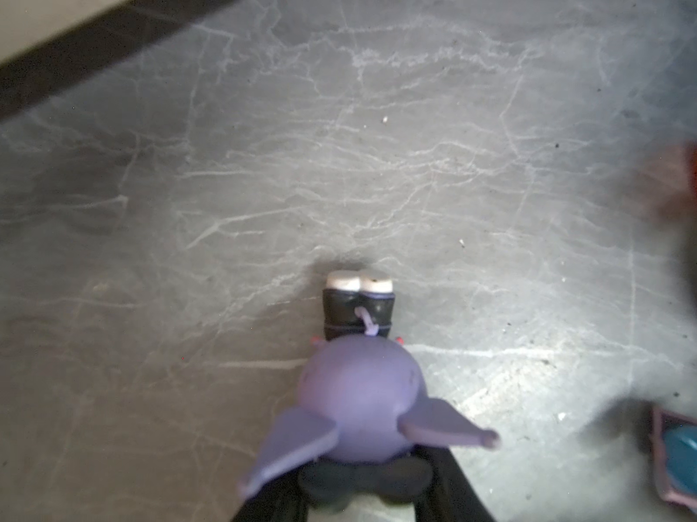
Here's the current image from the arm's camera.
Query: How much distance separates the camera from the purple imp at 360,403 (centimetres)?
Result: Roughly 7.3 cm.
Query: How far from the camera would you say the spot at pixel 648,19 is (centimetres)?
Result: Roughly 11.1 cm.
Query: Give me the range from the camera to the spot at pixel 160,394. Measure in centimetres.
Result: I'd say 10.7 cm.
